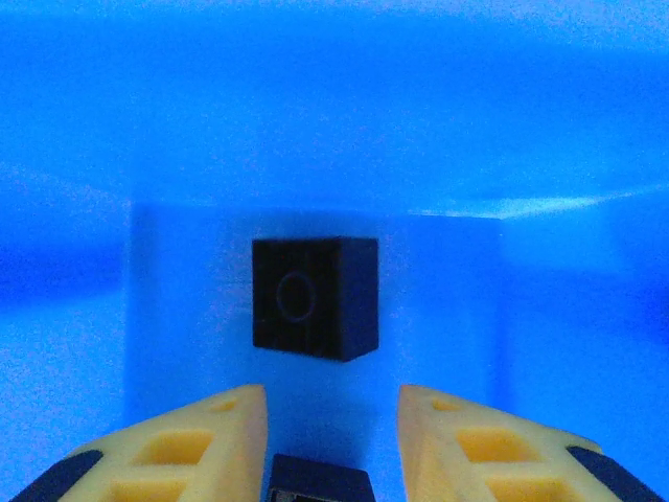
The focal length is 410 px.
* **the point at column 467, row 291 depth value:** 14 centimeters
* **nearest to cam (the point at column 513, row 431|the point at column 306, row 295):** The point at column 513, row 431
* **the point at column 386, row 323 depth from viewpoint:** 14 centimeters
* **depth of the point at column 285, row 459:** 13 centimeters
* **depth at the point at column 187, row 352:** 13 centimeters
* **measured depth of the point at column 427, row 337:** 14 centimeters
* **the point at column 513, row 431 → the point at column 427, row 337 length:** 7 centimeters
